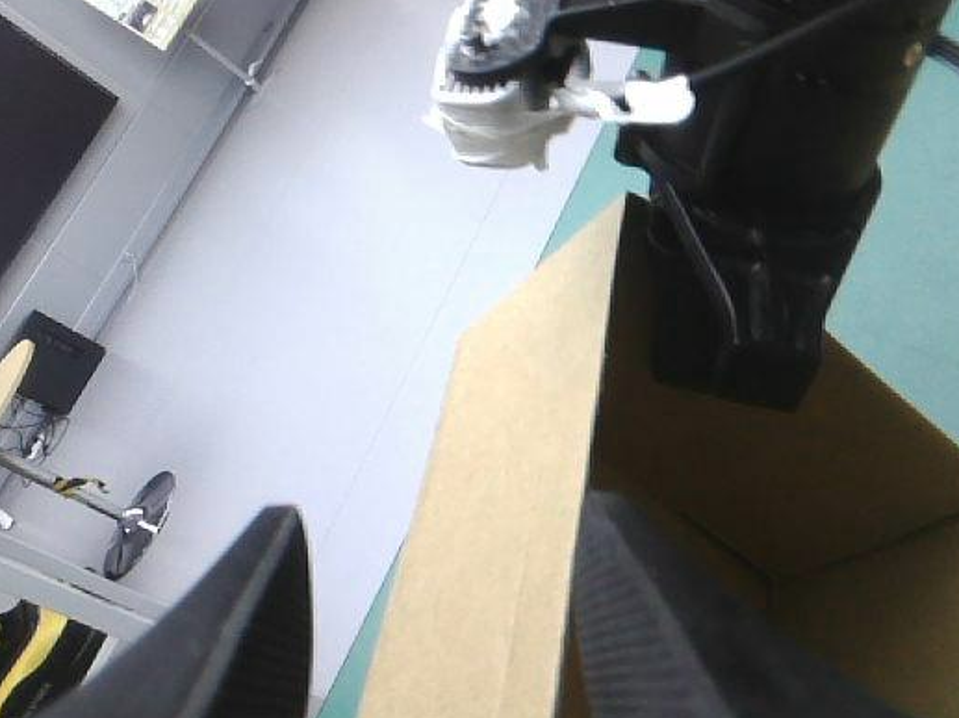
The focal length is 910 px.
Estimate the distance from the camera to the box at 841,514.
Around 35.5 centimeters.
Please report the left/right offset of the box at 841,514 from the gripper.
About 15.7 centimeters right, I think.
